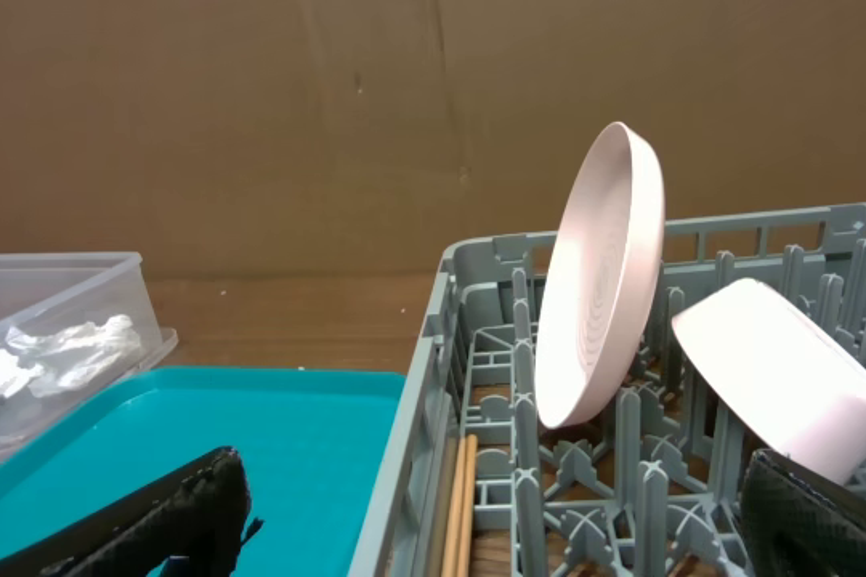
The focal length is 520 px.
how far is the teal tray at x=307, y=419 in front of gripper along the direction its pointing
(in cm) Return JSON. Answer: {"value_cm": 26.1}
To grab the teal tray, do I steer left or right? Return JSON. Answer: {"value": "left"}
